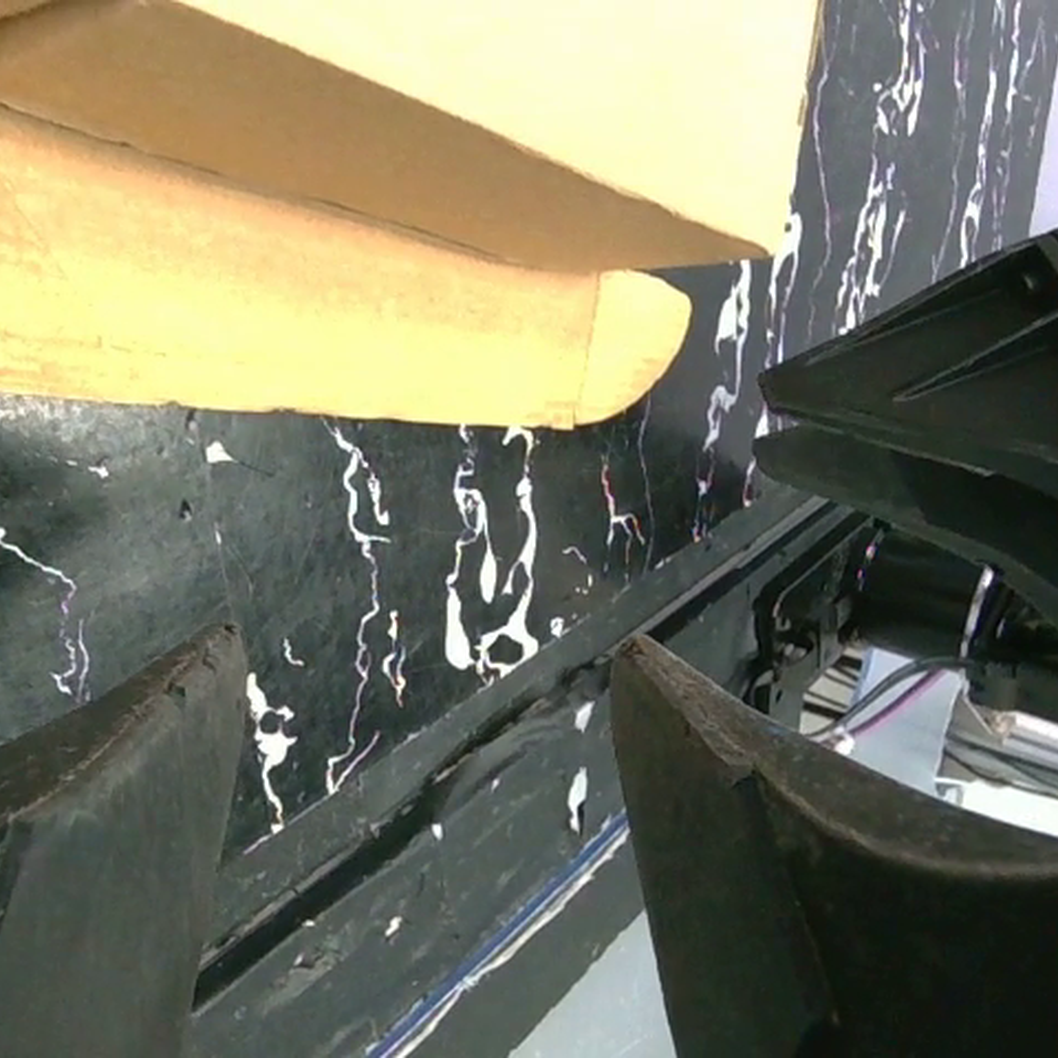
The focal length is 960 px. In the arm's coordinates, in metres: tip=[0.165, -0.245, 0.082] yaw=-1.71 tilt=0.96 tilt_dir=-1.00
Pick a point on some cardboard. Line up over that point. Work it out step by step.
Cardboard: pixel (76, 274)
Going straight down, the gripper lands at: (178, 555)
Gap right in the picture ≈ -0.018 m
Gap up in the picture ≈ 0.056 m
Picture right, in the arm's axes = (cos(yaw), sin(yaw)) = (cos(-1.71), sin(-1.71)) = (-0.139, -0.990)
Picture up, in the arm's axes = (-sin(yaw), cos(yaw)) = (0.990, -0.139)
Move = gap right × picture right + gap up × picture up = -0.018 × (-0.139, -0.990) + 0.056 × (0.990, -0.139) = (0.058, 0.010) m
New position = tip + move = (0.165, -0.245) + (0.058, 0.010) = (0.223, -0.235) m
Length of the move = √(0.058² + 0.010²) = 0.059 m
Lined up before moving (within 0.02 m)? 0.059 ≥ 0.02, so no
